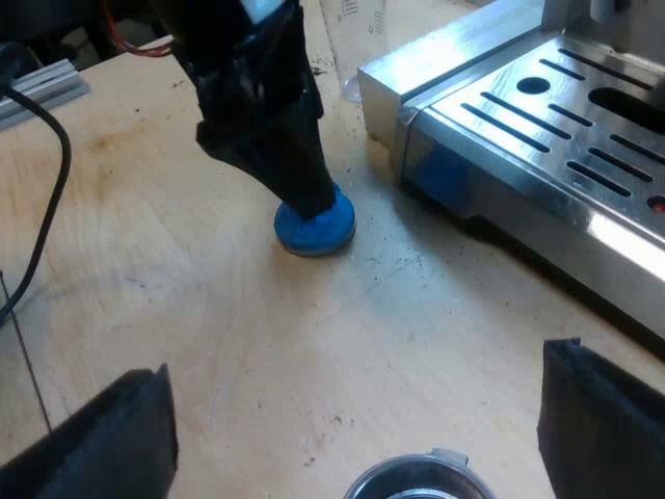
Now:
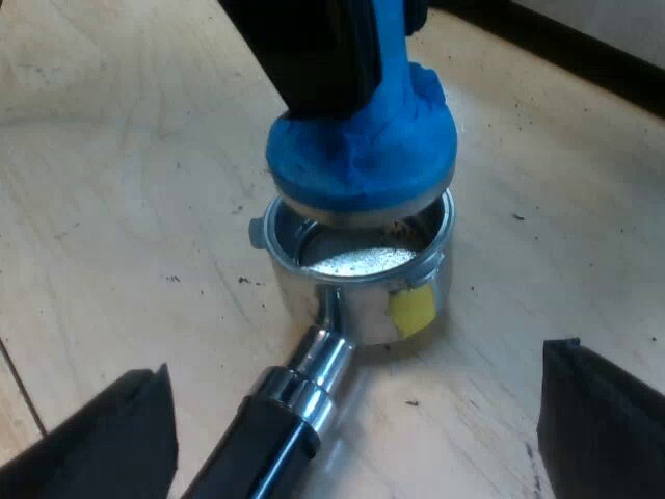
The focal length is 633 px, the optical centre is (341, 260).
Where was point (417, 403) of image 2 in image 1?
out of view
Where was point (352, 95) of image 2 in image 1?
moved
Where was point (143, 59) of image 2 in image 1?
[234, 281]
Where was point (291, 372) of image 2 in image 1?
out of view
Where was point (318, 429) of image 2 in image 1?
out of view
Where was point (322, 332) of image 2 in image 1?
out of view
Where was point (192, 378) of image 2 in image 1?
out of view
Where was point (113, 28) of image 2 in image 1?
[208, 244]
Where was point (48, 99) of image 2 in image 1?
[150, 318]
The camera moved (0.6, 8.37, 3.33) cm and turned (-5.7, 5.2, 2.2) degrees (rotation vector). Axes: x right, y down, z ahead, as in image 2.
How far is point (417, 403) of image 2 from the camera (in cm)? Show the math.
Same point in image 1: out of view, so can't triangulate
Depth ≈ 20.0 cm
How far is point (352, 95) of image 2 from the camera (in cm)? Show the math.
Same point in image 1: it moved, so can't triangulate
Depth ≈ 13.5 cm
